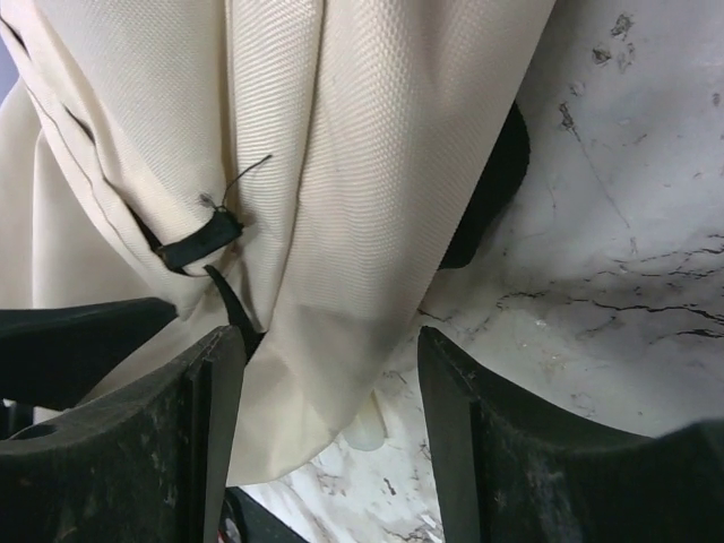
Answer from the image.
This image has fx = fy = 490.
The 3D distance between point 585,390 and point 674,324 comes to 1.4 inches.
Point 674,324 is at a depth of 5.0 inches.
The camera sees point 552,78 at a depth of 5.2 inches.
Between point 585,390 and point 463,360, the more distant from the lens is point 585,390.
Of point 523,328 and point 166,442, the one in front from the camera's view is point 166,442.
